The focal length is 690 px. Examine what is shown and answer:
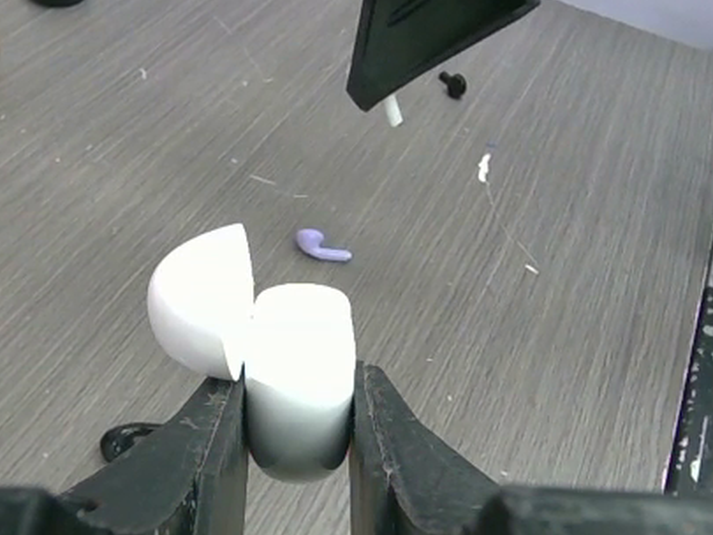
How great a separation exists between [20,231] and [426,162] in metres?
0.257

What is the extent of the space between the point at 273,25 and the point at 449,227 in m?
0.245

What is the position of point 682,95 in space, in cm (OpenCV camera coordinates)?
(26.2, -13.8, 58.1)

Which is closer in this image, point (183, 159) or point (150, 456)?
point (150, 456)

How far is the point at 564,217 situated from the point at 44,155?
328mm

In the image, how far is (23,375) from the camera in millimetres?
310

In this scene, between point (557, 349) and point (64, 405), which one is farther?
point (557, 349)

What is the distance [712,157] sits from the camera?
527 mm

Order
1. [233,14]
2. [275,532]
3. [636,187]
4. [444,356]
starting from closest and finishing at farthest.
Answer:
[275,532]
[444,356]
[636,187]
[233,14]

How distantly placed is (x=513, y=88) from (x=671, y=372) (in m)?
0.261

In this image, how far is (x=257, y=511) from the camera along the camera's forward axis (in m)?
0.287

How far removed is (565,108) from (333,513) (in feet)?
1.233

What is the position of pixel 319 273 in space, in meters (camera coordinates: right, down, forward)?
(-0.021, 0.004, 0.384)

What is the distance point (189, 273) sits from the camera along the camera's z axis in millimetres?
126

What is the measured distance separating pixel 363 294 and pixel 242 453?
257 mm

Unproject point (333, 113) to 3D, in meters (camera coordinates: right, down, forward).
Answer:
(-0.017, -0.107, 0.489)

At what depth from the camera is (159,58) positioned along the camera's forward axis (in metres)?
0.501

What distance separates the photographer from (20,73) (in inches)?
18.23

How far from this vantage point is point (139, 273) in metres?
0.363

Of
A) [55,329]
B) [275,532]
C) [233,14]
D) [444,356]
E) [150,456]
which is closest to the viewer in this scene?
[150,456]

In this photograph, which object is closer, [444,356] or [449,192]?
[444,356]

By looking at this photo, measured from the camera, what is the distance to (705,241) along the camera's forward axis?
459mm

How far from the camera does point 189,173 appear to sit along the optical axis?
422 mm
